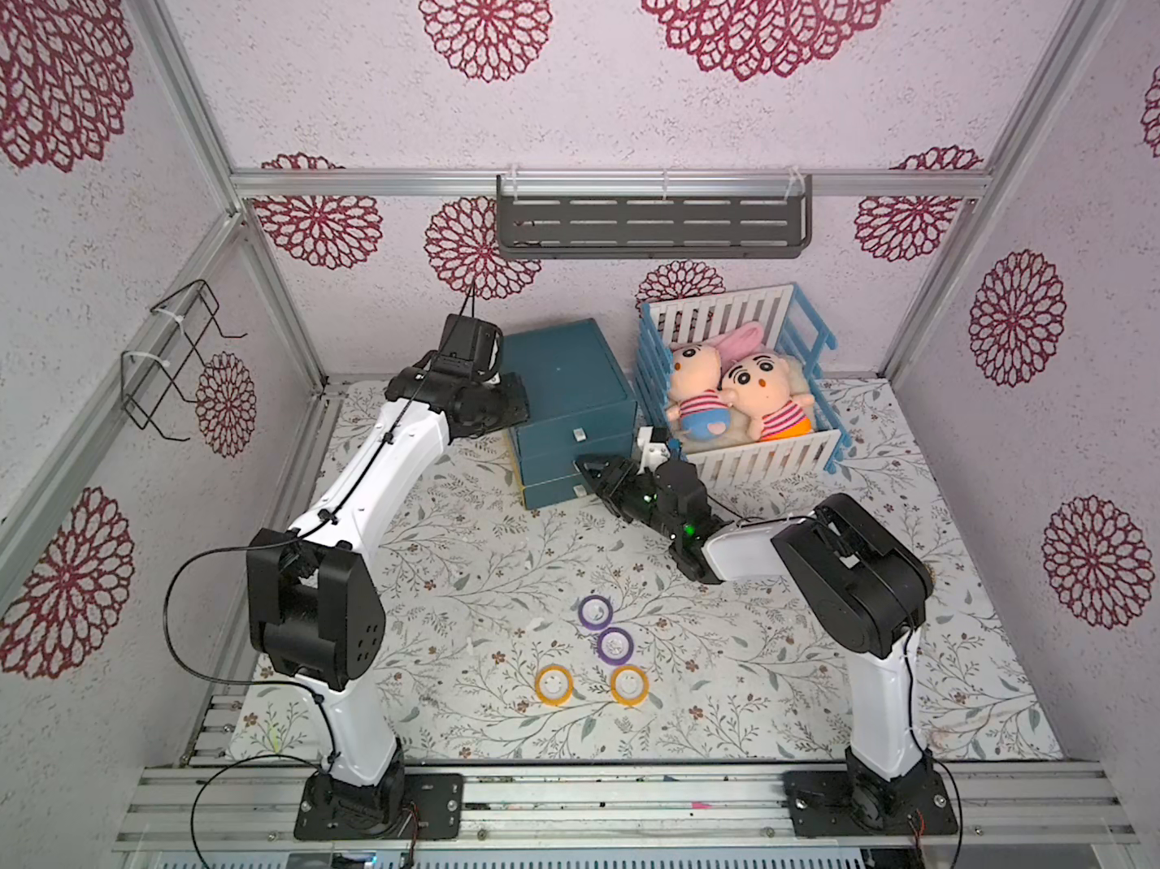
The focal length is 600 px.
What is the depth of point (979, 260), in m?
1.026
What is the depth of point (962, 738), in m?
0.811
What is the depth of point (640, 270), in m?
1.110
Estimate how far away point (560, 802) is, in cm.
77.0
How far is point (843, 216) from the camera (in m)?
1.030
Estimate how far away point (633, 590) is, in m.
0.949
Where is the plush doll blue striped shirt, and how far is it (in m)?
(706, 417), 1.031 m
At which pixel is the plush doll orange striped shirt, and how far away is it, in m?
(759, 386), 1.022 m
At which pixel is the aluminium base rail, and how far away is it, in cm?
(710, 805), 77.0 cm
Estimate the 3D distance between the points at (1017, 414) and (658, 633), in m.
0.653
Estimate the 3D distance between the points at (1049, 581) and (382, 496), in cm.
93.2
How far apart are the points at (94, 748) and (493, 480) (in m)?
0.630
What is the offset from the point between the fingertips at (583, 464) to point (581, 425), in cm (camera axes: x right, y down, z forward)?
-0.3, -6.1, -3.8
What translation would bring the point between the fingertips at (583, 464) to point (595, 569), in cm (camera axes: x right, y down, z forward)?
2.0, 16.9, 1.4
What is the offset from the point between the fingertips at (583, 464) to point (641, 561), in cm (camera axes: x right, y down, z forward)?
9.5, 15.7, 1.9
